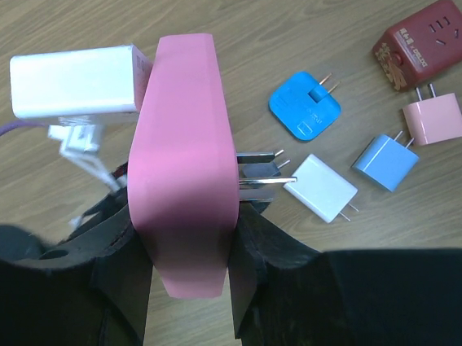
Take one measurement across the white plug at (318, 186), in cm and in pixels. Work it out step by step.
Actual span ≈ 5.7 cm
Edge pixels: (297, 169), (343, 207)
Span in the image = √((343 - 297)² + (207 - 169)²) = 60 px
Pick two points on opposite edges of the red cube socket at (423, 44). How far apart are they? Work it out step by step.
Actual span ≈ 5.5 cm
Edge pixels: (408, 17), (439, 72)
Span in the image = √((439 - 408)² + (72 - 17)²) = 63 px
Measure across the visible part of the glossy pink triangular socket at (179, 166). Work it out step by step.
Actual span ≈ 3.2 cm
Edge pixels: (129, 166), (236, 166)
Span in the image = 236 - 129 = 107 px
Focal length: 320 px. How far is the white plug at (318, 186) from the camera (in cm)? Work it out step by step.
Depth = focal length × actual span / span in the image = 320 × 5.7 / 60 = 30.4 cm
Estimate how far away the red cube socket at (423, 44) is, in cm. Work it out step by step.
Depth = focal length × actual span / span in the image = 320 × 5.5 / 63 = 27.9 cm
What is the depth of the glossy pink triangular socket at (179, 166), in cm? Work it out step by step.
Depth = focal length × actual span / span in the image = 320 × 3.2 / 107 = 9.6 cm
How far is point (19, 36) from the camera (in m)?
0.448
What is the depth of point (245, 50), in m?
0.372
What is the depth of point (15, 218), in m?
0.429
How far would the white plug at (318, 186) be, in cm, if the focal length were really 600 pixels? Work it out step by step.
Depth = focal length × actual span / span in the image = 600 × 5.7 / 60 = 57.0 cm
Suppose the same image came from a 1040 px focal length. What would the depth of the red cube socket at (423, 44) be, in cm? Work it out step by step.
Depth = focal length × actual span / span in the image = 1040 × 5.5 / 63 = 90.8 cm
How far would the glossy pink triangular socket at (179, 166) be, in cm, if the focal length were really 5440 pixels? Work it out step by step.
Depth = focal length × actual span / span in the image = 5440 × 3.2 / 107 = 162.7 cm
